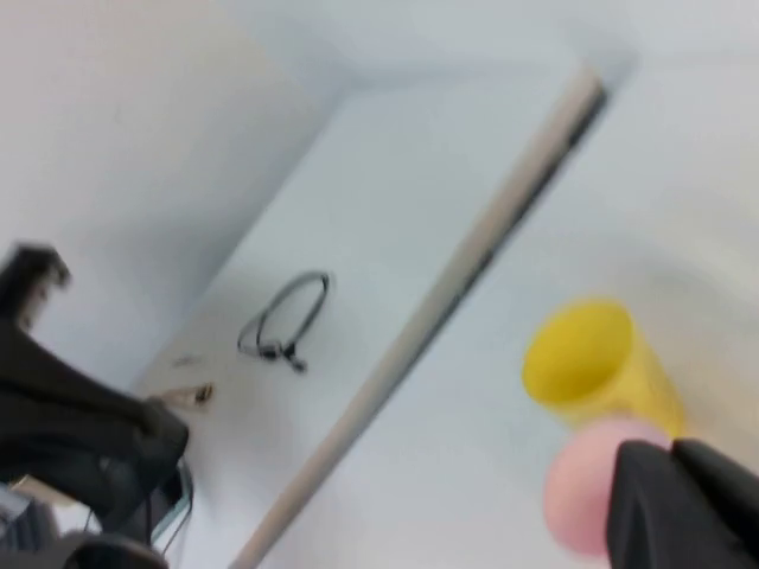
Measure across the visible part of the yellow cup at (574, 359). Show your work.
Physical size ≈ 8.0 cm
Edge pixels: (526, 354), (661, 370)
Apparent size = √((661 - 526)² + (370 - 354)²) = 136 px
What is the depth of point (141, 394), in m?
1.12
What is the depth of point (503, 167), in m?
0.79
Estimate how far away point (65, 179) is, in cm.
128.0
